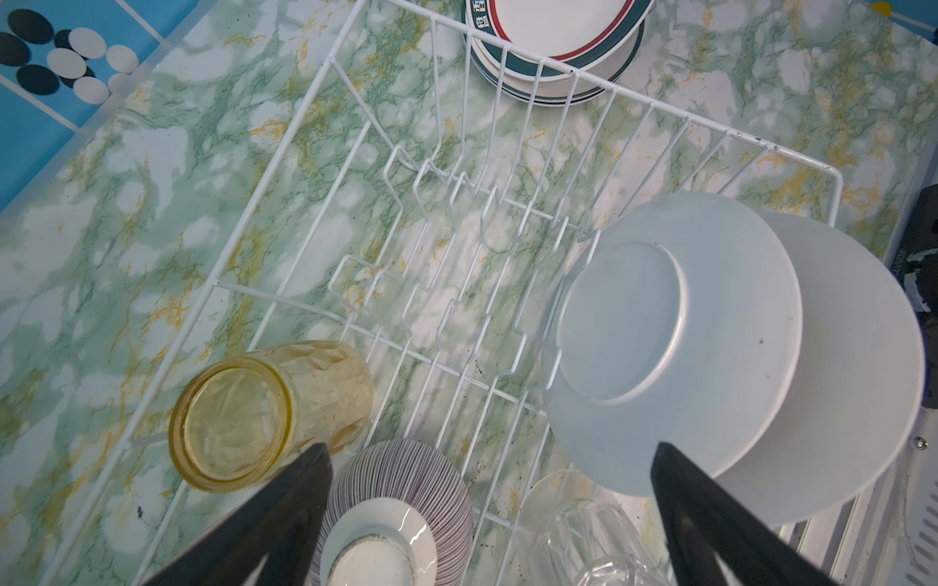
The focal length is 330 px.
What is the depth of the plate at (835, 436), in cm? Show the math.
True size ≈ 12.6 cm
Opposite edges: (806, 518), (851, 238)
Apparent size = √((851 − 806)² + (518 − 238)²) = 284 px
Distance from the camera = focal length × true size / apparent size = 330 × 12.6 / 284 = 14.6 cm
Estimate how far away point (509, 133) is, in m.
0.330
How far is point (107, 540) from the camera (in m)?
0.257
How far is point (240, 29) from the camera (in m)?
0.339
